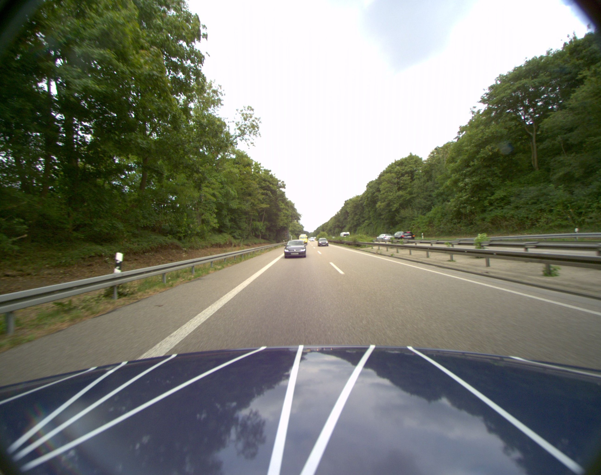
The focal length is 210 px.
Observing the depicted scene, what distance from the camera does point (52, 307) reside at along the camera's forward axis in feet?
13.6

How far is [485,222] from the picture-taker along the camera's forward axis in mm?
27719

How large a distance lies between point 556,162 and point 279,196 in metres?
36.4

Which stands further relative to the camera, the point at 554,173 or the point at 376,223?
the point at 376,223

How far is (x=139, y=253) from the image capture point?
11.7 m

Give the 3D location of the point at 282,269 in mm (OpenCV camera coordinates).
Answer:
(-1001, 1590, 11251)

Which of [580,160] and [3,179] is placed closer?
[3,179]

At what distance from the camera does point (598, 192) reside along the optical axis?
1733 centimetres

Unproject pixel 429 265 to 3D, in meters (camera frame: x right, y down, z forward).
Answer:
(6.35, 1.29, 10.52)

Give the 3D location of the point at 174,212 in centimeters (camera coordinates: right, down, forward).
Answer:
(-978, -213, 1629)

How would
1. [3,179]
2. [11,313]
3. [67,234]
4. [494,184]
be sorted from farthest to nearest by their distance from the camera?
[494,184] > [67,234] > [3,179] > [11,313]

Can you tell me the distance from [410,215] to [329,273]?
44.4 m

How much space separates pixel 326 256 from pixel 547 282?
40.9 ft

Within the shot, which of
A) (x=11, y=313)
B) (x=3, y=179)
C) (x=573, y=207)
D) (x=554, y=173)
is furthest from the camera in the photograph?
(x=554, y=173)

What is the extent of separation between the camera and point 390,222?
60.4 metres

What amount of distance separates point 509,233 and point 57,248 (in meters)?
37.9

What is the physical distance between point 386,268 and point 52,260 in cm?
1375

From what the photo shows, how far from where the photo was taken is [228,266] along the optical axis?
13223 mm

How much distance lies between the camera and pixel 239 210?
95.4ft

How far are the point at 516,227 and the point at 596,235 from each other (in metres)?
10.3

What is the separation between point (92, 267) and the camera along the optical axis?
8786mm

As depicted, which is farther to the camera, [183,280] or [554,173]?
[554,173]

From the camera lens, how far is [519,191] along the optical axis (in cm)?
2526
